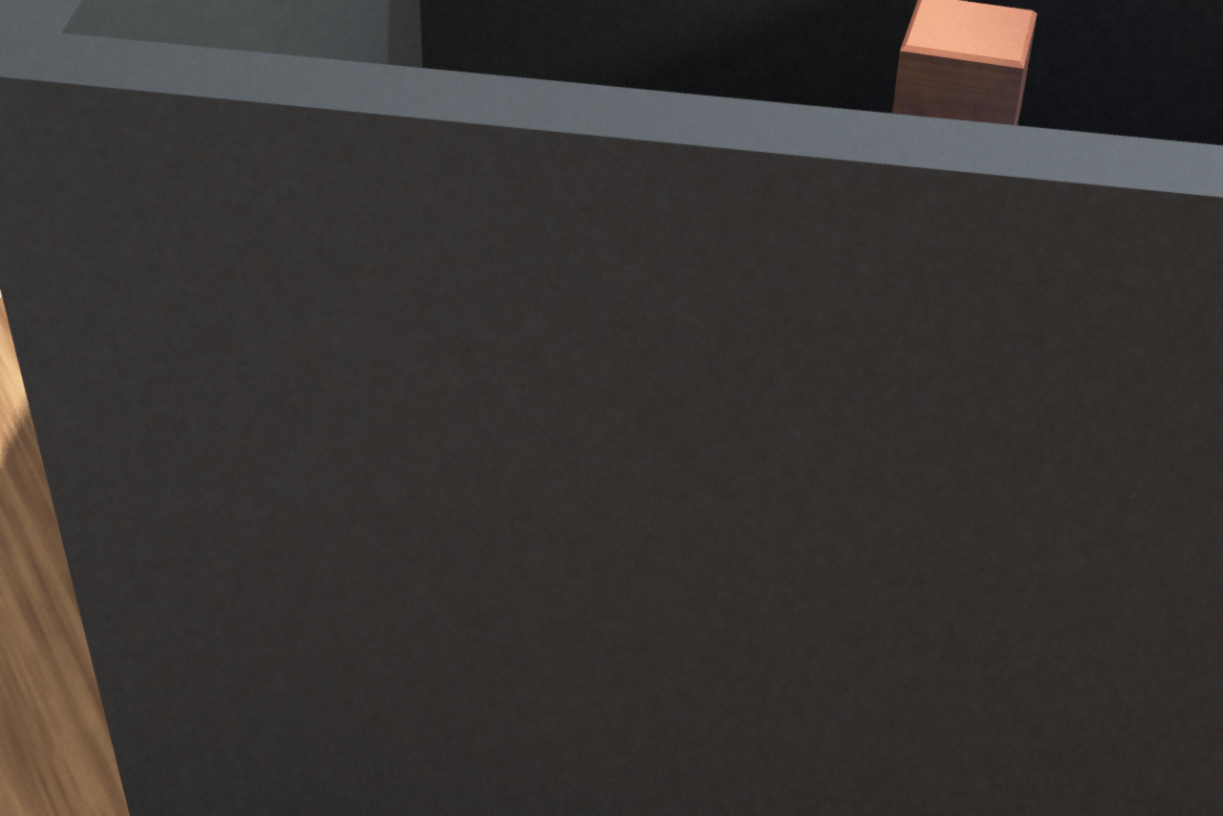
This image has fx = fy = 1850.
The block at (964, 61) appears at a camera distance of 510 millimeters.
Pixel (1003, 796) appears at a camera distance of 383 millimeters.
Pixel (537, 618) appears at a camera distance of 361 millimeters.
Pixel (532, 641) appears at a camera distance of 366 millimeters.
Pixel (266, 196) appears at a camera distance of 298 millimeters.
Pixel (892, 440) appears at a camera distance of 318 millimeters.
